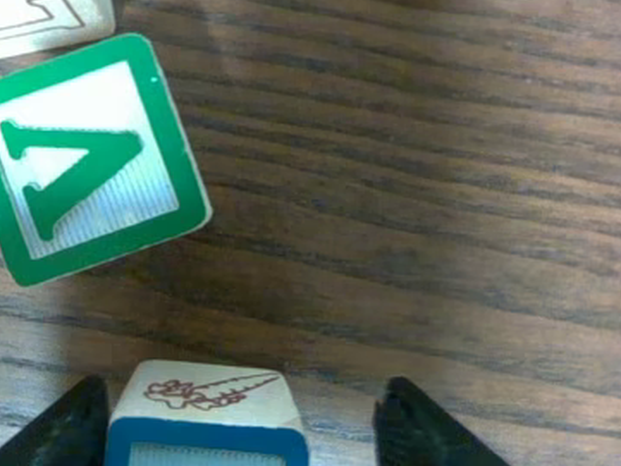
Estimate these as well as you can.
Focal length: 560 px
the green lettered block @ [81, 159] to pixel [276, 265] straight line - 4.7 centimeters
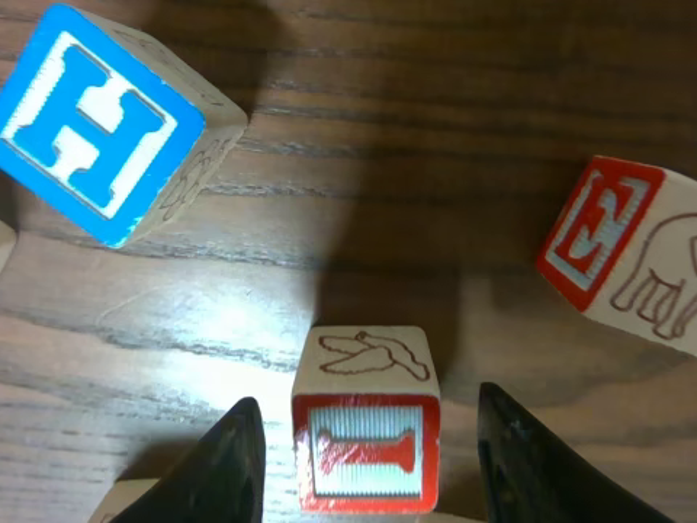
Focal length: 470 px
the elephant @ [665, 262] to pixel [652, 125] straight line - 4.1 centimeters
